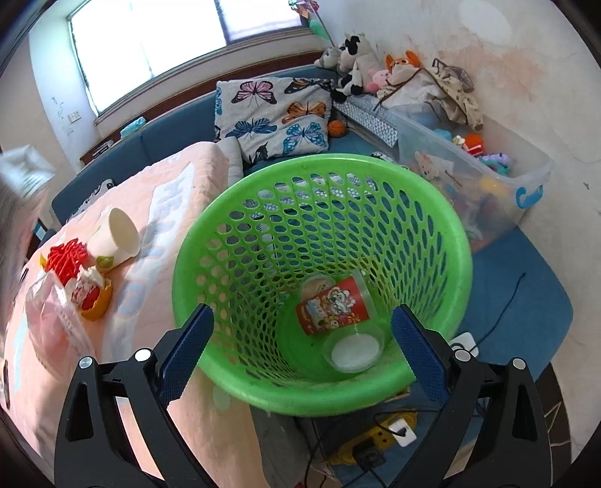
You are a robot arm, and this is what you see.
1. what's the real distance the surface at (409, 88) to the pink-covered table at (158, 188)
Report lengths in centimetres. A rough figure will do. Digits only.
84
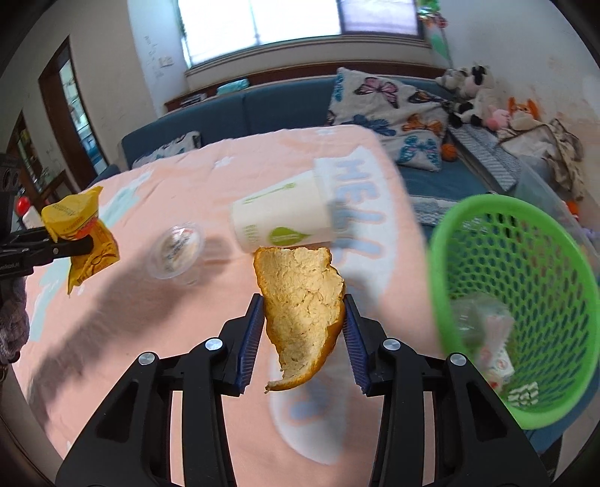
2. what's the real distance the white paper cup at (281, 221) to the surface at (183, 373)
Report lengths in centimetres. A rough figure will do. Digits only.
14
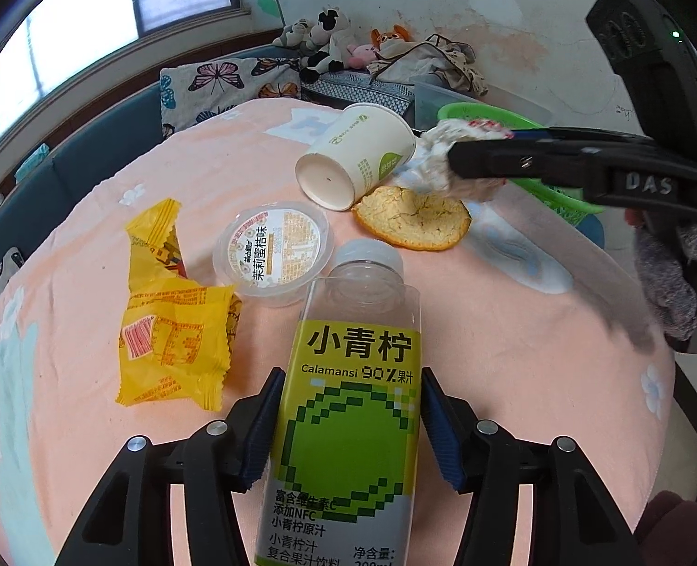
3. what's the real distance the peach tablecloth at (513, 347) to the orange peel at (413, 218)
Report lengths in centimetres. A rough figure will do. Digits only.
11
